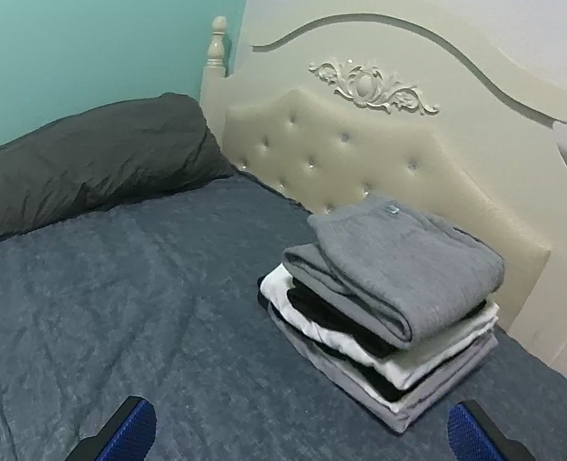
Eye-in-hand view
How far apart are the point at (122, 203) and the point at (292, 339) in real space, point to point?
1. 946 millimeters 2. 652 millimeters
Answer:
2
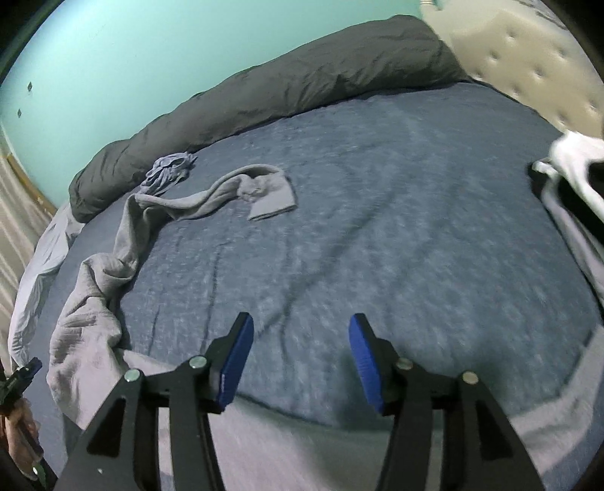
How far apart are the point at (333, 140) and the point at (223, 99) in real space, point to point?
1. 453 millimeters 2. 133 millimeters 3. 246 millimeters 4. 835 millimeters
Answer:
1
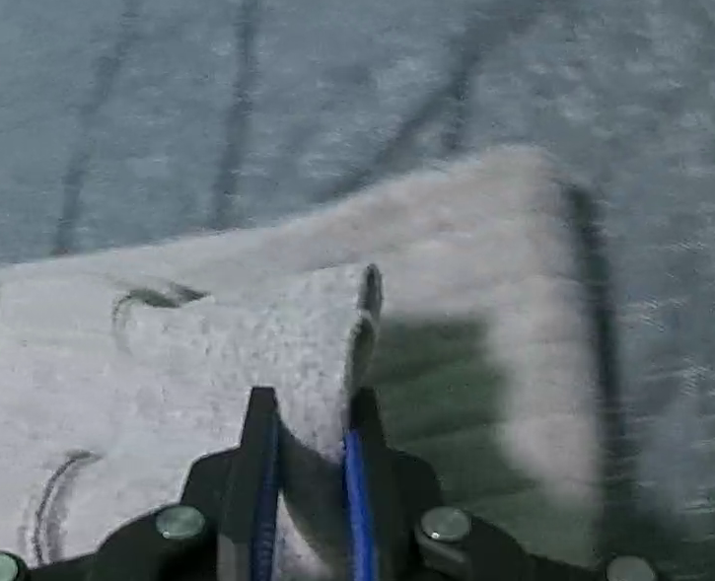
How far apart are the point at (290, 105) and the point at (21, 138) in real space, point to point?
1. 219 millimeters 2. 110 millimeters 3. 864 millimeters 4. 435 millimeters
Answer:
1
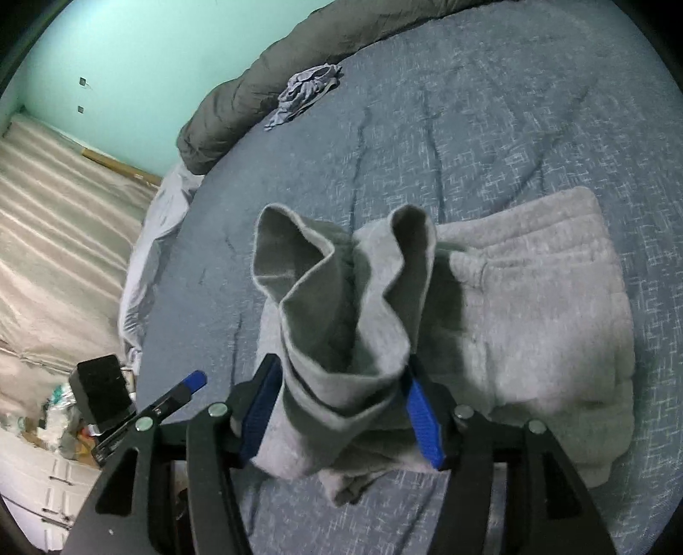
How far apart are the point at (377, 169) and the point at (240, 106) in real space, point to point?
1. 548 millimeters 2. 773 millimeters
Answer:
2
